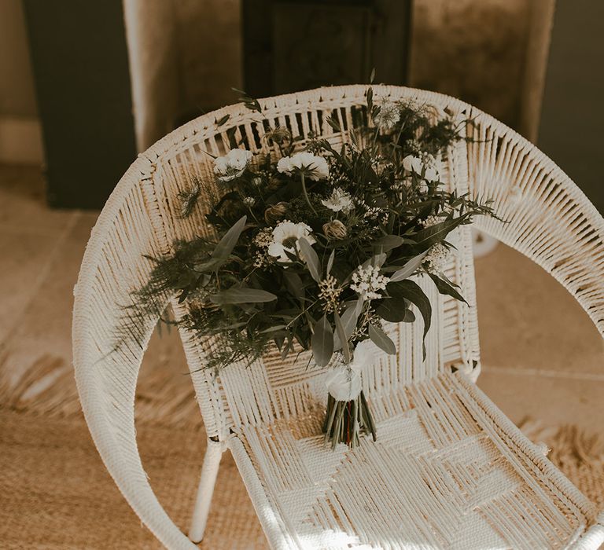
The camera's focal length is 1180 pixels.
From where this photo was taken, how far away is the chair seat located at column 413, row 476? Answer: 1.37m
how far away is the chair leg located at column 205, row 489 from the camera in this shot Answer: 1.48m
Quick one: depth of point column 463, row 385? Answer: 1.48m
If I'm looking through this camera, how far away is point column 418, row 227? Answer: 1.29m
